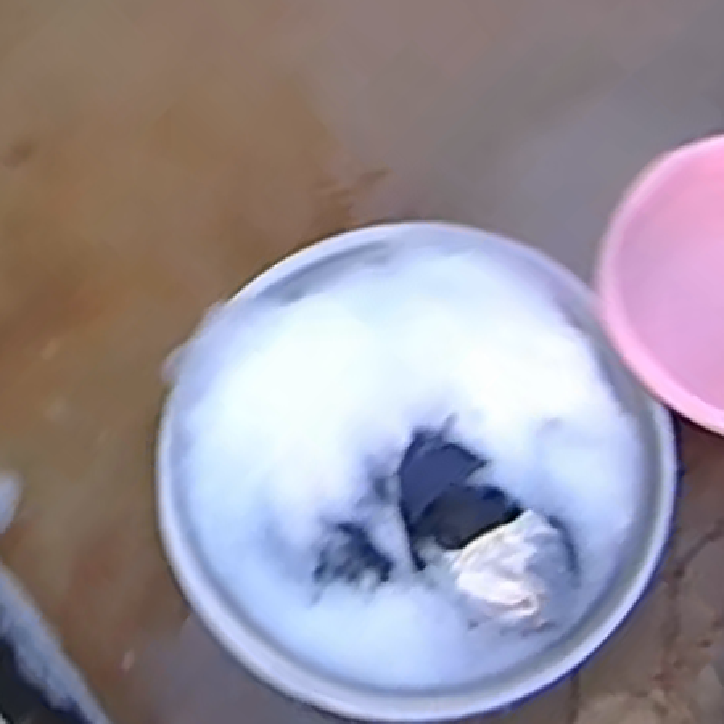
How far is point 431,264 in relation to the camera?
1373mm

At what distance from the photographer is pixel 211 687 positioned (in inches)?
56.40

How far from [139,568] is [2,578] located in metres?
0.162

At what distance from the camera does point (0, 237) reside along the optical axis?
5.141 feet

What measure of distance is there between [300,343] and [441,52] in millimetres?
902

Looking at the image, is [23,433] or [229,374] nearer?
[229,374]

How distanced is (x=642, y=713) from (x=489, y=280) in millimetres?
526

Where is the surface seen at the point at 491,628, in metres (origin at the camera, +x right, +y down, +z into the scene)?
(0.141, 0.288, 1.259)

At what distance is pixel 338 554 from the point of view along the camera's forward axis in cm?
130.5

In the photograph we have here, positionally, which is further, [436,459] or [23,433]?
[23,433]

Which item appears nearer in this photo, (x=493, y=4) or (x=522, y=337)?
(x=522, y=337)

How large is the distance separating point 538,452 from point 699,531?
25.0cm

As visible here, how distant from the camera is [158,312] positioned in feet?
5.272

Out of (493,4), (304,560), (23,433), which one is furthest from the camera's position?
(493,4)

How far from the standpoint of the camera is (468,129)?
6.880 ft

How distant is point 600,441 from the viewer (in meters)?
1.325

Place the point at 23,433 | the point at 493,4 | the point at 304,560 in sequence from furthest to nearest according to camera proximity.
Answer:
1. the point at 493,4
2. the point at 23,433
3. the point at 304,560

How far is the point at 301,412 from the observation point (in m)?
1.343

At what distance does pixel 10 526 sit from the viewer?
4.975 ft

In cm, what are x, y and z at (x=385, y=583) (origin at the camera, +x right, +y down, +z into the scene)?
(2.7, 24.6, 129.9)

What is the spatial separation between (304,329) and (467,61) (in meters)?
0.871

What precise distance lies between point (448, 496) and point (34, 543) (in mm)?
563

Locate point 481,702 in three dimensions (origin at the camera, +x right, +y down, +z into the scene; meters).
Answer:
(0.127, 0.357, 1.227)
